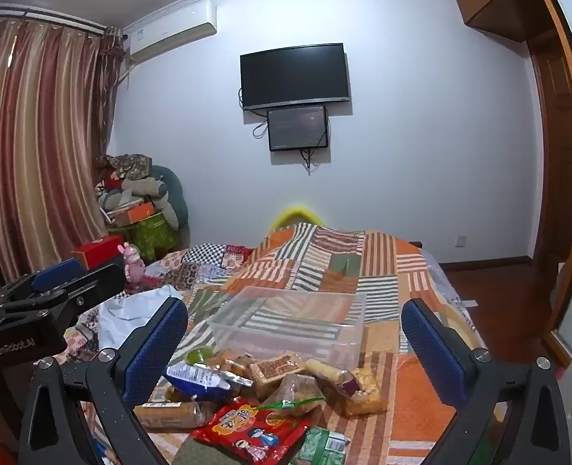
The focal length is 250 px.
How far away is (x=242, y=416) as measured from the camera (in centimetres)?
24.2

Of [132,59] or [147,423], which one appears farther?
[132,59]

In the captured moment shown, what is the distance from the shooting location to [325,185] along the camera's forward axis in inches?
66.43

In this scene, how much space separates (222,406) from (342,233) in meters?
0.82

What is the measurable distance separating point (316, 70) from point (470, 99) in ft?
3.72

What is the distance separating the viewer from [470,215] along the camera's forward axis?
154.0 cm

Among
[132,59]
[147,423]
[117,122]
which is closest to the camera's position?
[147,423]

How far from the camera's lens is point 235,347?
1.288ft

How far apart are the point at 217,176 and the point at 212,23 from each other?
1.23 meters

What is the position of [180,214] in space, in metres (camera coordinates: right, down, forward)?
(-0.784, -0.135, 1.783)

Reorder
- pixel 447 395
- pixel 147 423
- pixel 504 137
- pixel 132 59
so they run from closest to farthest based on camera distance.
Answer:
pixel 447 395 → pixel 147 423 → pixel 504 137 → pixel 132 59

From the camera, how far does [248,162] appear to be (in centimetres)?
173.3

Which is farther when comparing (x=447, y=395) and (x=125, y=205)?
(x=125, y=205)

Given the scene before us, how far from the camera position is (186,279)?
115.0cm

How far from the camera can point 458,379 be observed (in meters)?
0.06

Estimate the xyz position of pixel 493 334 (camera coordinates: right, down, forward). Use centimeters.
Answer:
(113.1, 56.6, 96.1)

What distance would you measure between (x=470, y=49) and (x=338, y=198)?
5.345ft

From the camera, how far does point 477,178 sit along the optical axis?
1447 mm

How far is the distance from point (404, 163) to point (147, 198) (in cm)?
184.2

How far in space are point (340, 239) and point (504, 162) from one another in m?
1.61

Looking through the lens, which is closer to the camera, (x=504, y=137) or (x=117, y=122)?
(x=504, y=137)

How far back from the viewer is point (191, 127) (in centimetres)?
172.8

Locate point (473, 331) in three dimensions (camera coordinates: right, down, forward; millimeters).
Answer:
(375, 200, 382)
